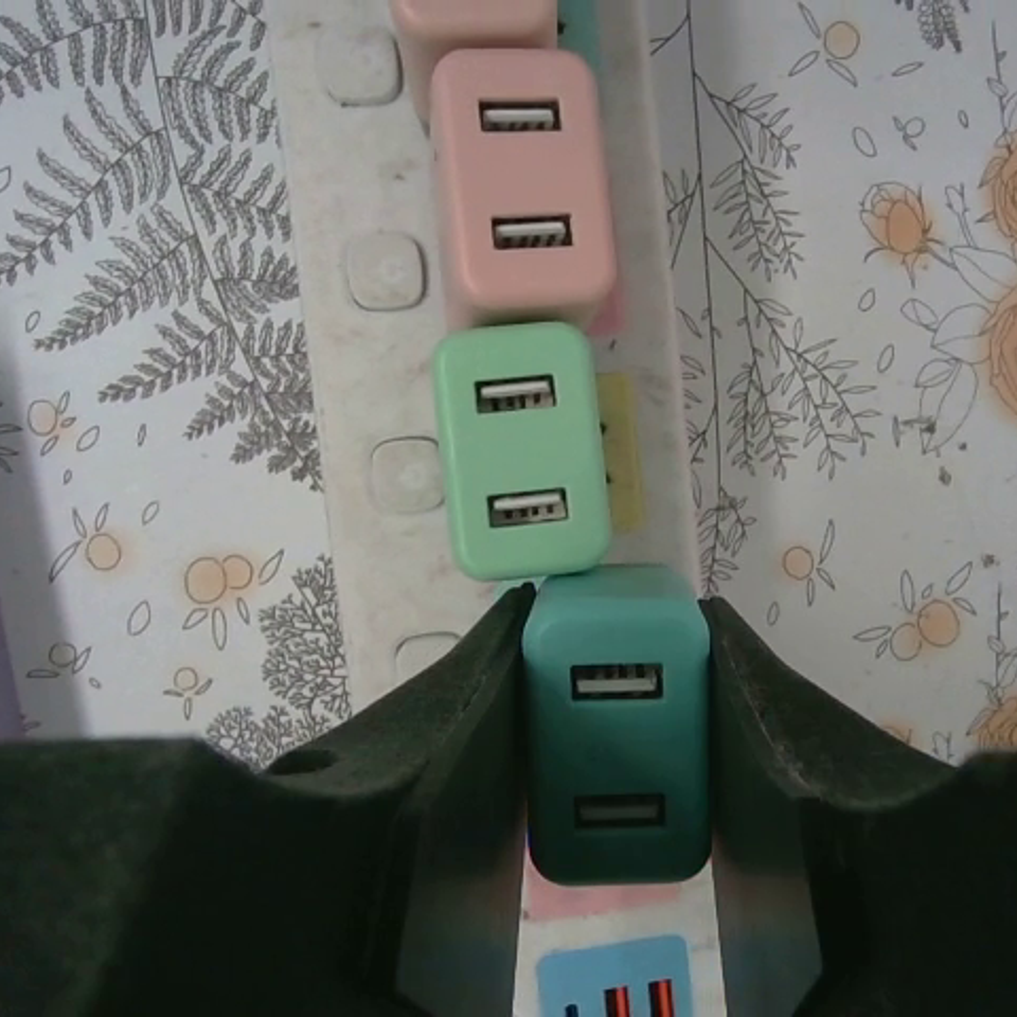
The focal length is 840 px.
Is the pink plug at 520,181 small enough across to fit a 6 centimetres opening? Yes.
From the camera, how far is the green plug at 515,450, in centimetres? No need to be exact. About 13 centimetres.
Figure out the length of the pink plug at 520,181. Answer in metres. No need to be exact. About 0.04 metres.
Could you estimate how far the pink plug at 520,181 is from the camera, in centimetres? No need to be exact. About 13 centimetres.
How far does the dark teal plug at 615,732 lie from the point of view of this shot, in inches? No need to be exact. About 4 inches.
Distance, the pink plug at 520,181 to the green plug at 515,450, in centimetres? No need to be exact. About 4 centimetres.
